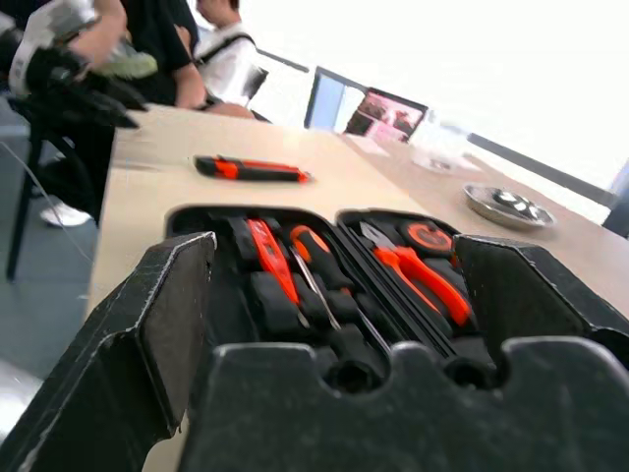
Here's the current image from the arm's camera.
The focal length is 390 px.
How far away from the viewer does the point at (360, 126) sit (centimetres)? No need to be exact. I'd say 121 centimetres.
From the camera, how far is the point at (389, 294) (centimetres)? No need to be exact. The camera is 28 centimetres from the point at (389, 294).
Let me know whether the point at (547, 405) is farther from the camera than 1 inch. yes
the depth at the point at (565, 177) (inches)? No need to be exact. It's roughly 33 inches from the lens.
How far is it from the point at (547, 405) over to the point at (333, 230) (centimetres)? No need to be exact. approx 31 centimetres
